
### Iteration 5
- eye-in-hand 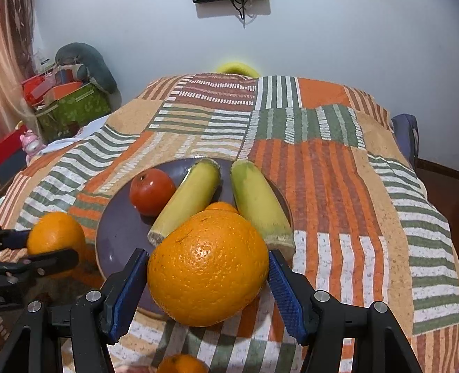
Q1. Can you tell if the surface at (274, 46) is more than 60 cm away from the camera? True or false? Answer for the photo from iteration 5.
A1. True.


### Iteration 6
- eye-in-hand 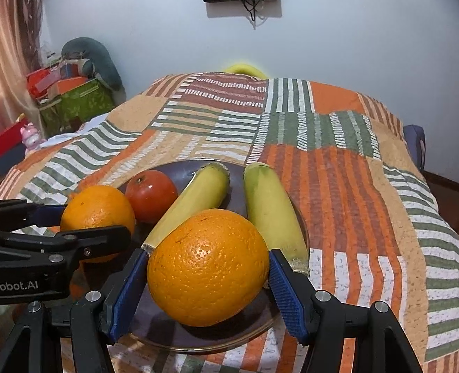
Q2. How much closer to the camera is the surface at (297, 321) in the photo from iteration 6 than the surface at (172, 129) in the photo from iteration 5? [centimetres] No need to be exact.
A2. 33 cm.


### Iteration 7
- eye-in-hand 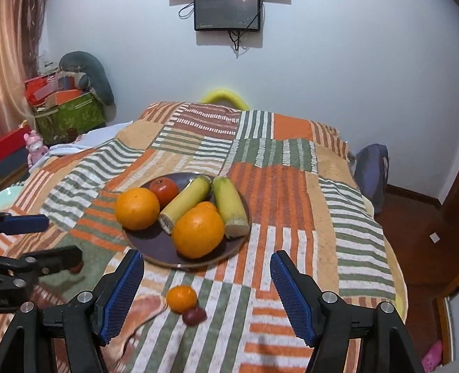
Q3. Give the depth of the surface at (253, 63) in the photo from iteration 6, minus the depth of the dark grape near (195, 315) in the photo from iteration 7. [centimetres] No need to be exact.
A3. 90 cm.

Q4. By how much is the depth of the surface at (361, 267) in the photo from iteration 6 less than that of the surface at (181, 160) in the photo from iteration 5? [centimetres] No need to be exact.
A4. 11 cm.

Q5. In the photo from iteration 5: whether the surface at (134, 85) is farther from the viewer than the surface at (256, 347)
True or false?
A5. True.

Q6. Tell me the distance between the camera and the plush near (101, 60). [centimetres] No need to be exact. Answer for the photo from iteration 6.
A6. Approx. 111 cm.

